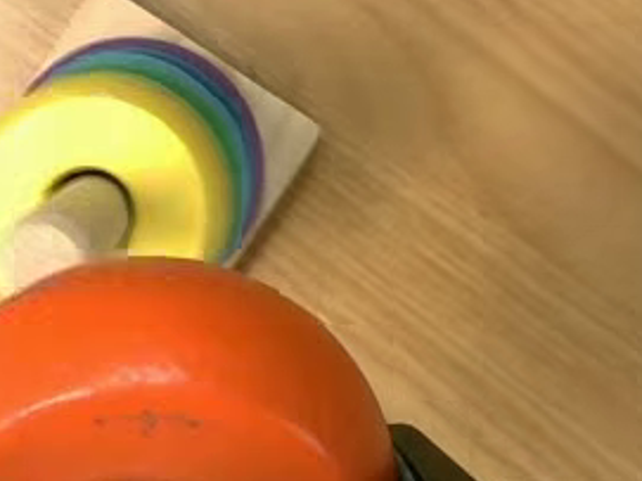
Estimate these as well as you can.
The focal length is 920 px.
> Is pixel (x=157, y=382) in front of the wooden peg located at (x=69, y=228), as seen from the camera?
yes
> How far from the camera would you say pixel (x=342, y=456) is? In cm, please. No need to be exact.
It's about 8 centimeters away.
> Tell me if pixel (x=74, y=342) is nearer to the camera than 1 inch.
no
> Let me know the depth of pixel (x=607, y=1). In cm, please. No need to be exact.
Its depth is about 31 centimeters.
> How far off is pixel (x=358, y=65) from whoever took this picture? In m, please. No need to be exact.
0.30 meters, roughly.
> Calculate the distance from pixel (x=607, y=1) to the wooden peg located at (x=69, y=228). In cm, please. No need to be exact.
Estimated: 23 centimeters.
